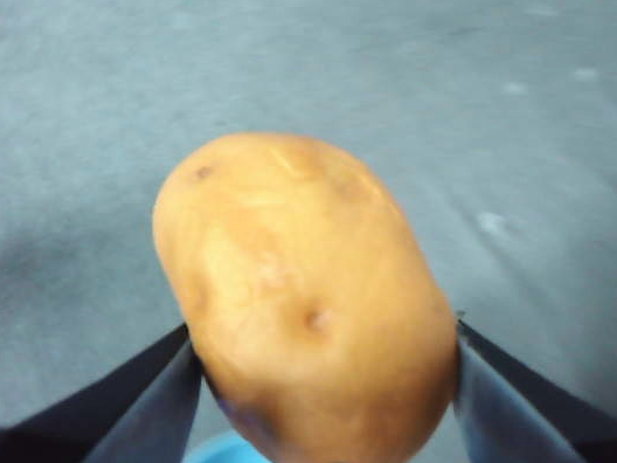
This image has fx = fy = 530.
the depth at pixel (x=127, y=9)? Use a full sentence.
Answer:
The camera sees pixel (x=127, y=9) at a depth of 0.503 metres.
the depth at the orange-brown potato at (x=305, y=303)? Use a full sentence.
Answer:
The camera sees the orange-brown potato at (x=305, y=303) at a depth of 0.095 metres.
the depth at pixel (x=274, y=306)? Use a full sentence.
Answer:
The camera sees pixel (x=274, y=306) at a depth of 0.095 metres.
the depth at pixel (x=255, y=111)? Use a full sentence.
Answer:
The camera sees pixel (x=255, y=111) at a depth of 0.467 metres.
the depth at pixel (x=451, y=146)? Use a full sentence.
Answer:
The camera sees pixel (x=451, y=146) at a depth of 0.453 metres.
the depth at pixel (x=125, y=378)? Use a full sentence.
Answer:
The camera sees pixel (x=125, y=378) at a depth of 0.097 metres.
